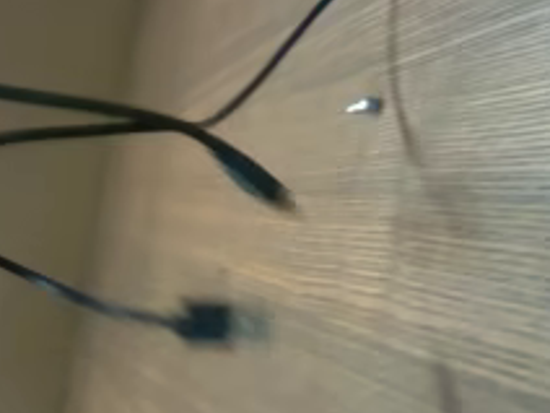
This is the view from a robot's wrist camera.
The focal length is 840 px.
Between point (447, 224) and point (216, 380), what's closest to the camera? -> point (447, 224)
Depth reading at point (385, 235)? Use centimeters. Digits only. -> 31.0
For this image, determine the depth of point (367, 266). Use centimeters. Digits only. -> 31.9
